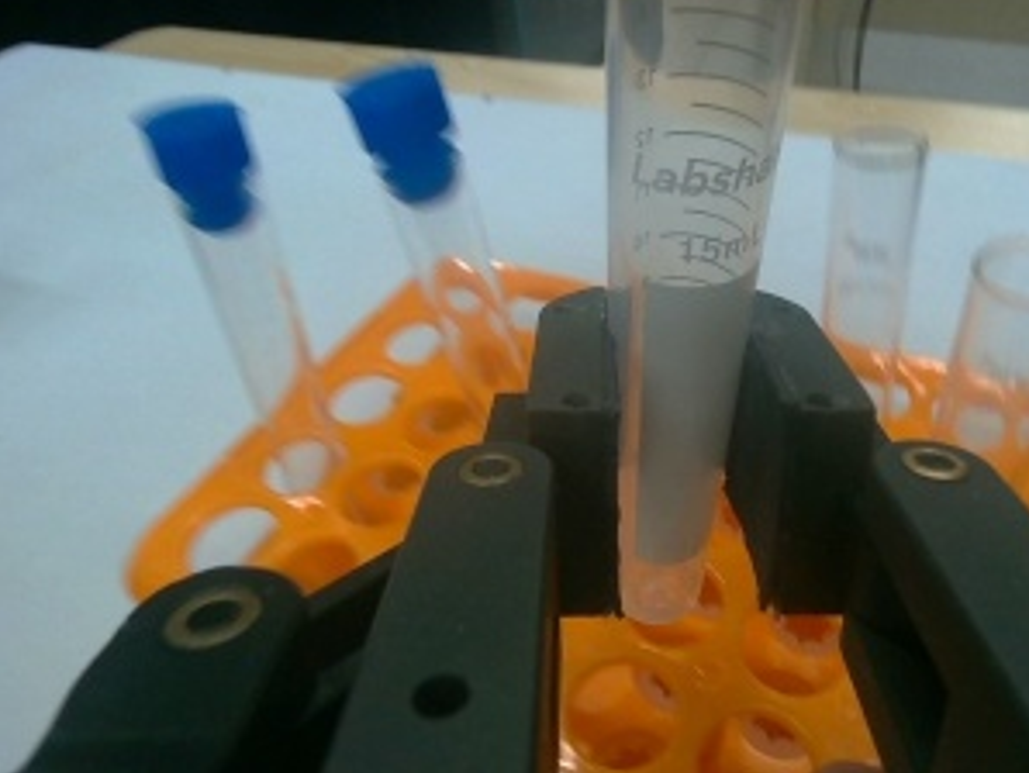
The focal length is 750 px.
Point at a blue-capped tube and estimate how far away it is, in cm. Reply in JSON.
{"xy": [195, 129], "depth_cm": 12.3}
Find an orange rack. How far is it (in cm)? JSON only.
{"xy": [713, 695], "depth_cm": 12.3}
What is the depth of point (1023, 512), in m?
0.07
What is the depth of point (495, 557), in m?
0.06
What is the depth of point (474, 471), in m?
0.07
